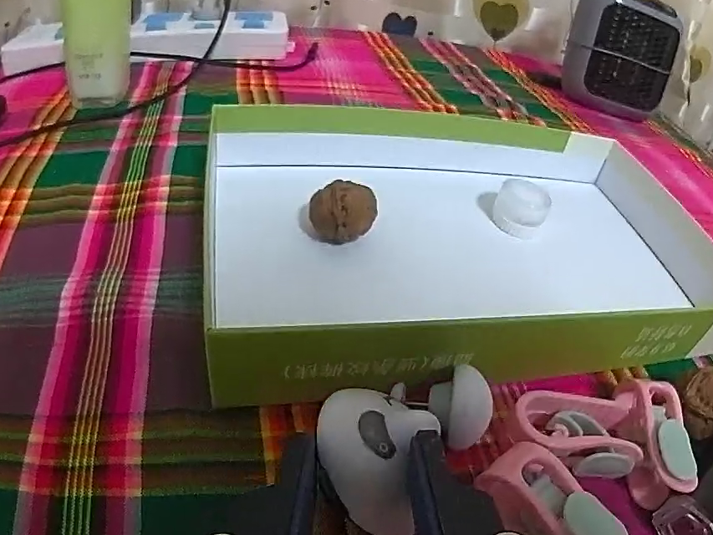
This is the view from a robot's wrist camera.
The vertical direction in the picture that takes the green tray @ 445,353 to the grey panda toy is down.
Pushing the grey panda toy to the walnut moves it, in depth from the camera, farther
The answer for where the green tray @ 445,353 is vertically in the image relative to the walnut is down.
